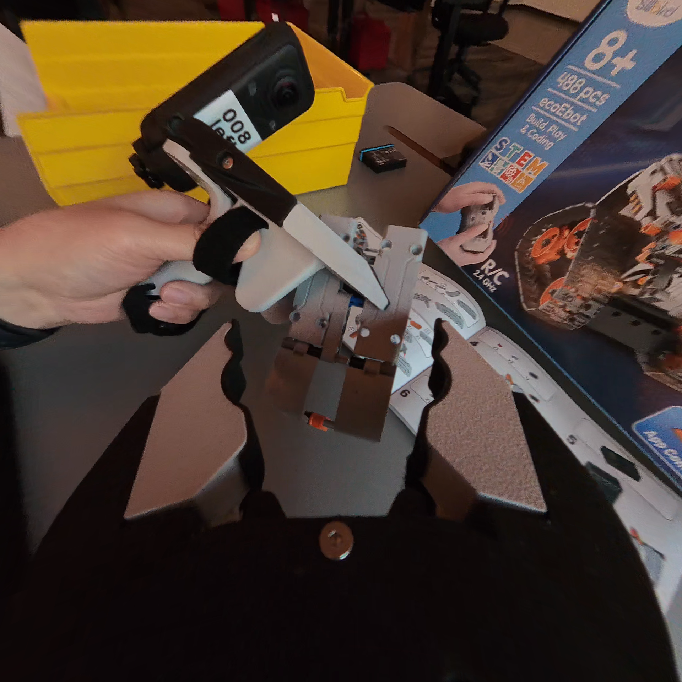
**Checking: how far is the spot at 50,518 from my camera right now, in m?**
0.157 metres

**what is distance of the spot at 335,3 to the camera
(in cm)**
216.1 centimetres

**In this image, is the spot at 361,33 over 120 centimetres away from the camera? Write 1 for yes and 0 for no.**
1

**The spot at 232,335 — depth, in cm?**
11.8 centimetres

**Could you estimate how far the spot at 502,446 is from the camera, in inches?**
2.8 inches

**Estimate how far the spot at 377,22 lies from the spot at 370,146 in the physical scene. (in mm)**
3143 millimetres

